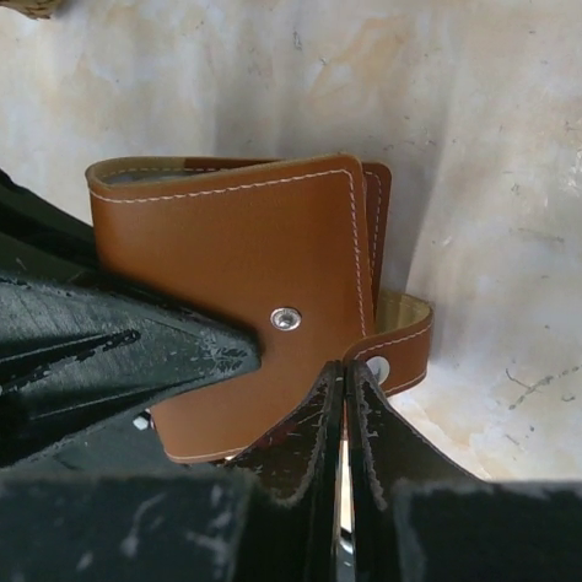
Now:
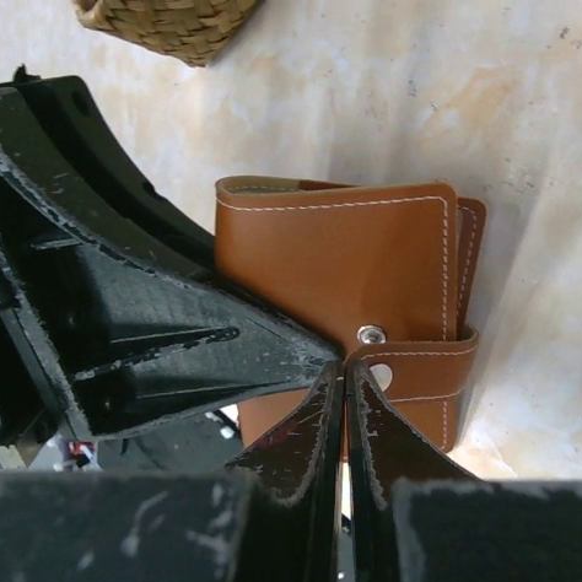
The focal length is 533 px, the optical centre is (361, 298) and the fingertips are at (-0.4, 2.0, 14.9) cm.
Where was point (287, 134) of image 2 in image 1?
[163, 96]
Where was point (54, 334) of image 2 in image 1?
out of view
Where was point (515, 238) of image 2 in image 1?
[421, 199]
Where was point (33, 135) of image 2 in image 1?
out of view
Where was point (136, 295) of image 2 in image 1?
[9, 309]
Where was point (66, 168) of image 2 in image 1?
out of view
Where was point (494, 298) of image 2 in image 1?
[405, 263]
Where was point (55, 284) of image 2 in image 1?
out of view
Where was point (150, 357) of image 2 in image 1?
[38, 377]
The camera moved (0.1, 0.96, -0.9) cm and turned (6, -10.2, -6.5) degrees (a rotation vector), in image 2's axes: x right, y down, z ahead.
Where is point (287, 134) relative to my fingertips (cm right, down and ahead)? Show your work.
In image 1: (163, 96)
Lens distortion: small
Without the rotation = (163, 96) rotated by (-6, 10.2, 6.5) degrees = (289, 151)
Disparity in y = 151 - 134 = 17 px
Pixels from centre = 151 - 298 = -147 px
Depth = (focal length * move down - pixels from centre * move ahead) / disparity = (533 * 0.96 - (-147) * (-0.9)) / 17 = (511.68 - 132.3) / 17 = 379.38 / 17 = 22.3 cm
Right of the camera = (x - centre x) * depth / focal length = (287 - 361) * 22.3 / 533 = -3.1 cm
Down from the camera = (y - centre y) * depth / focal length = (134 - 298) * 22.3 / 533 = -6.9 cm
Offset = (right, down, depth) - fingertips = (-3.1, -6.9, 22.3) - (-0.4, 2.0, 14.9) = (-2.7, -8.9, 7.4) cm
Between the fingers? no
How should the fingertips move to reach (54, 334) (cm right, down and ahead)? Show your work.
In image 1: out of view, so can't triangulate
Estimated depth ~ 14.5 cm
Right of the camera = (x - centre x) * depth / focal length = (54 - 361) * 14.5 / 533 = -8.4 cm
Down from the camera = (y - centre y) * depth / focal length = (334 - 298) * 14.5 / 533 = 1.0 cm
Offset = (right, down, depth) - fingertips = (-8.4, 1.0, 14.5) - (-0.4, 2.0, 14.9) = (-8.0, -1.0, -0.4) cm
Between the fingers? no
